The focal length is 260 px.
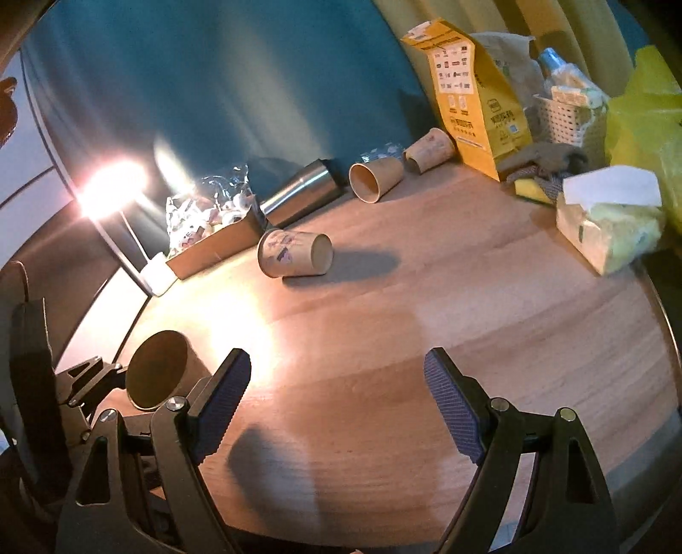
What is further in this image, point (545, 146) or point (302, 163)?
point (302, 163)

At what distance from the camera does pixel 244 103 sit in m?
0.439

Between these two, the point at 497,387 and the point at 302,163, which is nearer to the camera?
the point at 497,387

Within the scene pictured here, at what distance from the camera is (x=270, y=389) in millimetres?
243

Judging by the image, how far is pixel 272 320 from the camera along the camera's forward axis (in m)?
0.322

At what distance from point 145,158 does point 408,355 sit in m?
0.671

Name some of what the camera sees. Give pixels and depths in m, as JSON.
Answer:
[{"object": "printed paper cup", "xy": [294, 254], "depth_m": 0.324}, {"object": "round wooden table", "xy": [426, 320], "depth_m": 0.228}]

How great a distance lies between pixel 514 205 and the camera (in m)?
0.277

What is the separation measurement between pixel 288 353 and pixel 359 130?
0.452 meters

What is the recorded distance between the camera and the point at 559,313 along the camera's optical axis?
0.532 feet

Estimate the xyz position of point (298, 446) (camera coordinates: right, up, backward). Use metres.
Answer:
(-0.034, -0.139, -0.185)

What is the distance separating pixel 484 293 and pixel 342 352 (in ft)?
0.476

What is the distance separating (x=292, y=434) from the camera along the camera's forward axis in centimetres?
19.6

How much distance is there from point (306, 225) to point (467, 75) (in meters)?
0.382

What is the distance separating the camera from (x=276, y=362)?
26.6 centimetres

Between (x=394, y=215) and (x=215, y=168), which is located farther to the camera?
(x=215, y=168)

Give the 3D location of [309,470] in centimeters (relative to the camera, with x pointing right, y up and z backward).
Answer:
(-2.3, -15.0, -16.6)

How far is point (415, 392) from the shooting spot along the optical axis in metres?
0.183
